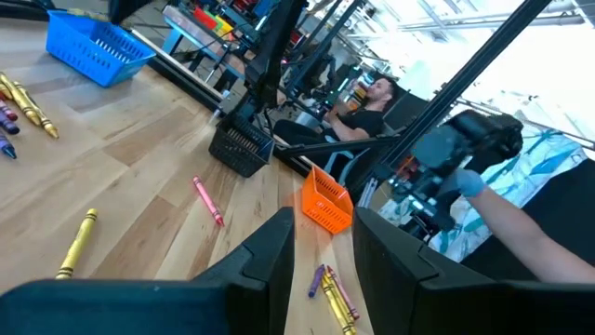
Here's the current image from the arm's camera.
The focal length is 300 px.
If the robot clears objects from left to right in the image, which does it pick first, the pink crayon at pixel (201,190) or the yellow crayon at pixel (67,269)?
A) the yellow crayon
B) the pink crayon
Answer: A)
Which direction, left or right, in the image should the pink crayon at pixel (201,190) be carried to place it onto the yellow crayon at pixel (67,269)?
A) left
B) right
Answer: A)
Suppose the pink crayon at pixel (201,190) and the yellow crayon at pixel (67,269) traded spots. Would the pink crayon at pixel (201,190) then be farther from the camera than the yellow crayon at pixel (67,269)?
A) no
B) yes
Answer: A)
